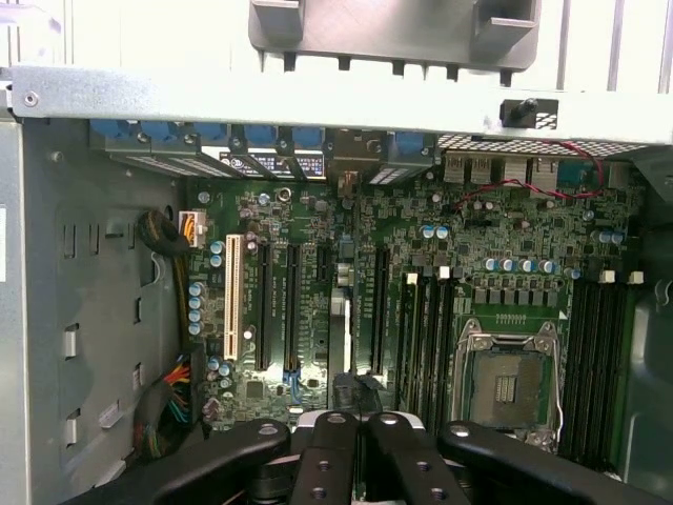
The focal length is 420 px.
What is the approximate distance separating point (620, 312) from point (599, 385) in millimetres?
55

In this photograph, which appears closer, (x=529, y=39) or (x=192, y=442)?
(x=192, y=442)

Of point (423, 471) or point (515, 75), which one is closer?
point (423, 471)

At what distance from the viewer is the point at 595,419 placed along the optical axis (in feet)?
0.99

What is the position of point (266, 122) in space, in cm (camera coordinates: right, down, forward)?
(-2.3, -4.5, 13.9)

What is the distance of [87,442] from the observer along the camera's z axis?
0.19 metres

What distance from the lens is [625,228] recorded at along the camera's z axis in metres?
0.29

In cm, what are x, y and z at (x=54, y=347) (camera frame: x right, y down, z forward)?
(-11.3, 3.6, 16.4)

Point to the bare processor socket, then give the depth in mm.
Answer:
(506, 385), 300 mm

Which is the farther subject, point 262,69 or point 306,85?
point 262,69

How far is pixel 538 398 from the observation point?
30.1 cm

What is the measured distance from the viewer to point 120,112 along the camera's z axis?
136 mm

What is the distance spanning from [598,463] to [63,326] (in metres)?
0.36

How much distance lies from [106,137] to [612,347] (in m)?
0.34

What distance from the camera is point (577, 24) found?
0.30 meters

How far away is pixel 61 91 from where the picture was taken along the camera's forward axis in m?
0.14

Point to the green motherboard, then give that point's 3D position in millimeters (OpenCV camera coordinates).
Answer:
(473, 242), at (98, -11, 292)

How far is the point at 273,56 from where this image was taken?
0.30m

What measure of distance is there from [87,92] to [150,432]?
0.595 feet
